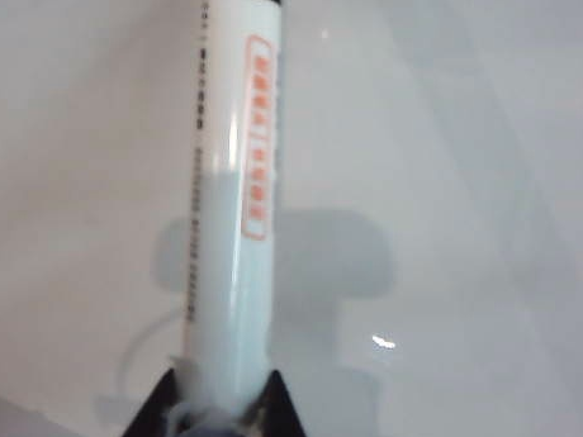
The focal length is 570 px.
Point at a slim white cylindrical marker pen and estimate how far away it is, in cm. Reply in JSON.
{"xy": [224, 369], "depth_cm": 8.9}
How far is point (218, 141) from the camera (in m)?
0.093
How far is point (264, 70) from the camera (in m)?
0.096
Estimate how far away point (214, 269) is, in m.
0.091
